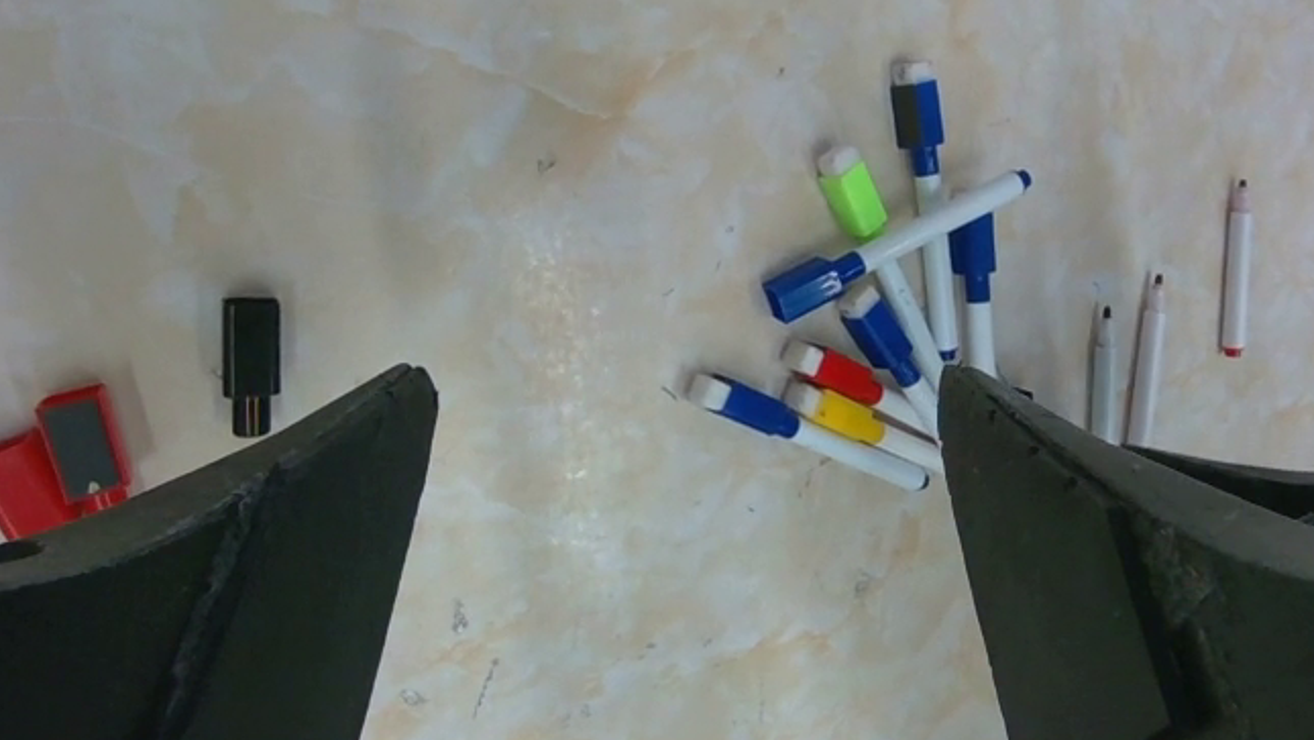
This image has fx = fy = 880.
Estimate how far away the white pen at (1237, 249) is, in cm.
42.7
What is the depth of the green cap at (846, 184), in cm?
31.5
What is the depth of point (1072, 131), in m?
0.362
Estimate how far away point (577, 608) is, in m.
0.275
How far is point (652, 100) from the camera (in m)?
0.268
